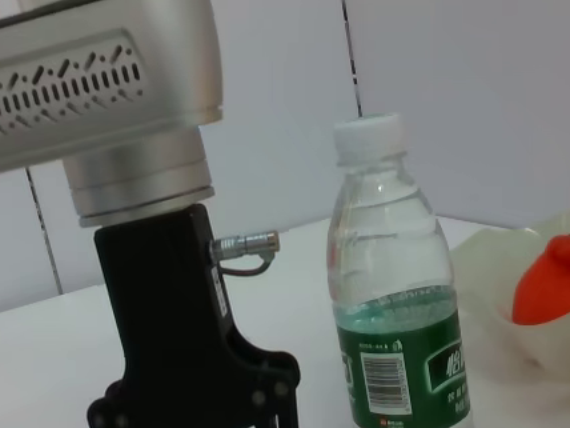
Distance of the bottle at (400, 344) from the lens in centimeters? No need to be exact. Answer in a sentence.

The range from the camera to the bottle at (400, 344) is 37 cm.

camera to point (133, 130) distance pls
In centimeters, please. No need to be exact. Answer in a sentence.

From the viewpoint of this photo, point (133, 130) is 26 cm away.

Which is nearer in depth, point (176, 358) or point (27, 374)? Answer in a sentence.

Of point (27, 374) and point (176, 358), the one nearer the lens is point (176, 358).

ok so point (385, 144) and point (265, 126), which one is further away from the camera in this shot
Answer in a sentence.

Between point (385, 144) and point (265, 126), the one lying at greater depth is point (265, 126).

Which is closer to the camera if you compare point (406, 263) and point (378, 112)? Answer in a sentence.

Comparing point (406, 263) with point (378, 112), the nearer to the camera is point (406, 263).

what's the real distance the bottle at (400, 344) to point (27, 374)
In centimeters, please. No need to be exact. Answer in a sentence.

Measured point to point, the bottle at (400, 344) and point (27, 374) are 38 cm apart.

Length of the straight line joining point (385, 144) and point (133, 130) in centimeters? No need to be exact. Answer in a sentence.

The distance from point (385, 144) to point (133, 130) is 14 cm.

